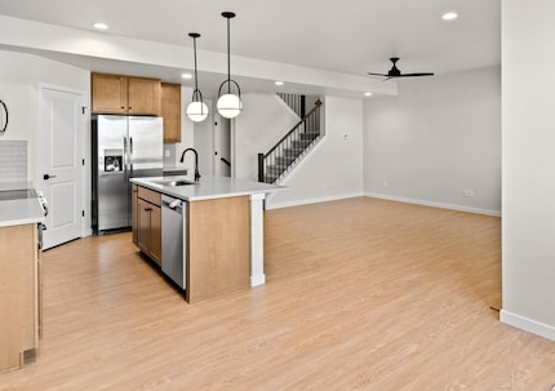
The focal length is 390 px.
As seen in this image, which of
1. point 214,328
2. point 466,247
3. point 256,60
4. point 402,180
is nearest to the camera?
point 214,328

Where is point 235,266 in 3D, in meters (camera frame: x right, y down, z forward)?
(-0.37, 0.64, 3.64)

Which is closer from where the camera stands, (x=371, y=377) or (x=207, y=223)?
(x=371, y=377)

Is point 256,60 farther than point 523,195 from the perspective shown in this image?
Yes

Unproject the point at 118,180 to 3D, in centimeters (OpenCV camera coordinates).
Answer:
(-232, -24, 584)

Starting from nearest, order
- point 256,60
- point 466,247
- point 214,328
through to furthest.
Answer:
point 214,328 < point 466,247 < point 256,60

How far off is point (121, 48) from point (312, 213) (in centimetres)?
424

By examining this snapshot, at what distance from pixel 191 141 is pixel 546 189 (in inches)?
216

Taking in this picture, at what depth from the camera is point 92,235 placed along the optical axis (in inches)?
228

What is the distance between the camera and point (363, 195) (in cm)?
944

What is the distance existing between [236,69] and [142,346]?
13.9ft

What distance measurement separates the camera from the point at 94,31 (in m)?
4.53

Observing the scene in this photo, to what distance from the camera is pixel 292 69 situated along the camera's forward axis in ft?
21.1

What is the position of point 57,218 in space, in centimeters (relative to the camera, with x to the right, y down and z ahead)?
(-282, 28, 520)

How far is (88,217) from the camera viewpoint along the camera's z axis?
5.80 meters

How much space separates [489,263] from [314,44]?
346 centimetres

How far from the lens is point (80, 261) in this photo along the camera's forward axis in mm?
4574

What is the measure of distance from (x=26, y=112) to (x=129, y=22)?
5.64 feet

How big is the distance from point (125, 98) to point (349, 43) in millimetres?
3365

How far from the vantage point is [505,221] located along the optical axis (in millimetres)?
2842

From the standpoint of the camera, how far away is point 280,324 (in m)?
2.98

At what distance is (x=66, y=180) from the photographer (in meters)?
5.38

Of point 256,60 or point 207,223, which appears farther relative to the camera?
point 256,60
